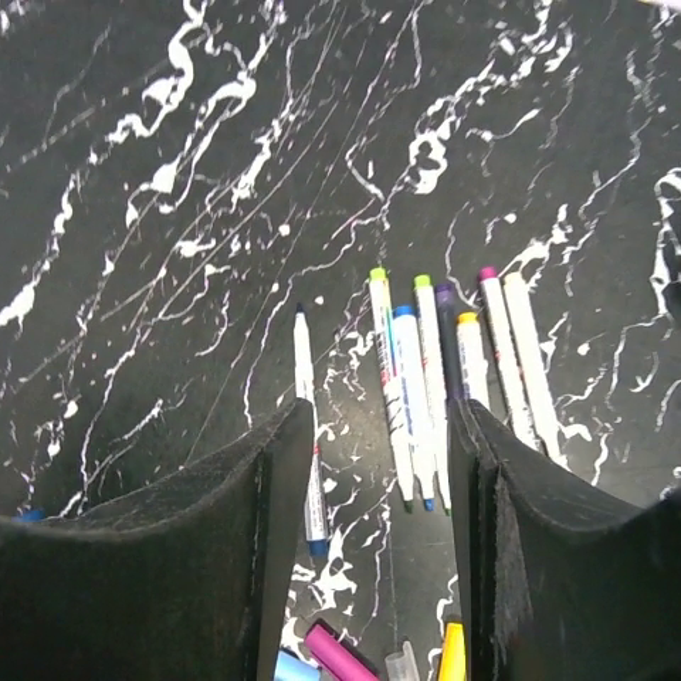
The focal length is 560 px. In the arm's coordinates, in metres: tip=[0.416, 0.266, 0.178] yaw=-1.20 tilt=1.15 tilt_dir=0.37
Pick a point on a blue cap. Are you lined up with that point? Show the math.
Blue cap: pixel (318, 546)
Going straight down, the gripper lands at: (383, 454)
Error right in the picture: about -0.033 m
Error up in the picture: about -0.046 m
Picture right, in the arm's axes = (cos(yaw), sin(yaw)) = (cos(-1.20), sin(-1.20)) = (0.362, -0.932)
Picture up, in the arm's axes = (-sin(yaw), cos(yaw)) = (0.932, 0.362)
Move = error right * picture right + error up * picture up = -0.033 * (0.362, -0.932) + (-0.046) * (0.932, 0.362) = (-0.055, 0.014) m
Target = tip + move = (0.416, 0.266) + (-0.055, 0.014) = (0.361, 0.280) m
Length of the move = sqrt((-0.055)^2 + 0.014^2) = 0.057 m
Lined up (within 0.02 m)? 0.057 >= 0.02, so no
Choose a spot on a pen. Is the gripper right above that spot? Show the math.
Pen: pixel (378, 284)
Going straight down, the gripper lands at: (383, 454)
Error right in the picture: about -0.003 m
Error up in the picture: about 0.094 m
Picture right, in the arm's axes = (cos(yaw), sin(yaw)) = (cos(-1.20), sin(-1.20)) = (0.362, -0.932)
Picture up, in the arm's axes = (-sin(yaw), cos(yaw)) = (0.932, 0.362)
Move = error right * picture right + error up * picture up = -0.003 * (0.362, -0.932) + 0.094 * (0.932, 0.362) = (0.087, 0.037) m
Target = tip + move = (0.416, 0.266) + (0.087, 0.037) = (0.503, 0.303) m
Length of the move = sqrt(0.087^2 + 0.037^2) = 0.095 m
Lined up (within 0.02 m)? 0.095 >= 0.02, so no
